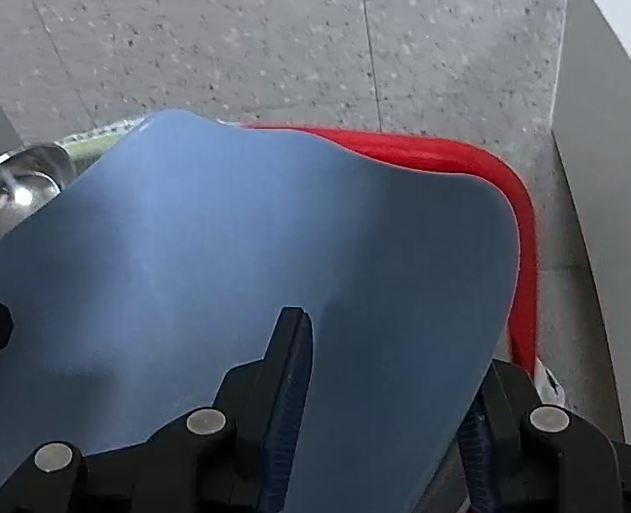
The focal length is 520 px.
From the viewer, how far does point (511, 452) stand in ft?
0.237

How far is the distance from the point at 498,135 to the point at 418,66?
0.223 m

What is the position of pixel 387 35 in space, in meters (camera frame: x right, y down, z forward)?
(0.113, -0.356, 0.782)

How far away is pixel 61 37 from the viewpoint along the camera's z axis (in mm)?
836

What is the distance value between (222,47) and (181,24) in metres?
0.084

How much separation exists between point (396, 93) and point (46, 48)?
2.249 feet

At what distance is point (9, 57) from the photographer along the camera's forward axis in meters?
0.879

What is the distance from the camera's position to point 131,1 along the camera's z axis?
0.767 meters

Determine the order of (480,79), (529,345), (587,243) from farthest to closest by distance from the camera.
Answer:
(480,79) → (587,243) → (529,345)

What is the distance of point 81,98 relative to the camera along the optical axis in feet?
3.144

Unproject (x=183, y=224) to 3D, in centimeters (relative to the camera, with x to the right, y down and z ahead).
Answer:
(-4.6, -1.0, 17.5)

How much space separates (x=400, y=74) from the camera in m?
0.843

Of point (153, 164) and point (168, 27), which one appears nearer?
point (153, 164)

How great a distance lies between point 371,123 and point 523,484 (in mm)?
919

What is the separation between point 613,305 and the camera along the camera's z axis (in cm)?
63.2

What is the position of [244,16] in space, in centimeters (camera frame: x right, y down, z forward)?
(-12.3, -38.6, 77.8)

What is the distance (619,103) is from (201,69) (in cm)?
69.0

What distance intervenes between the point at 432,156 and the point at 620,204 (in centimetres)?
49.0

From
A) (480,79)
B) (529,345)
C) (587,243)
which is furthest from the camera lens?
(480,79)

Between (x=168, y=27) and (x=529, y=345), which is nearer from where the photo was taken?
(x=529, y=345)

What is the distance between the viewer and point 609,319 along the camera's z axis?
0.653 meters

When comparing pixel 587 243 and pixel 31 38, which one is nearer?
pixel 587 243

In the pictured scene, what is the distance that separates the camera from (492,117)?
2.922ft
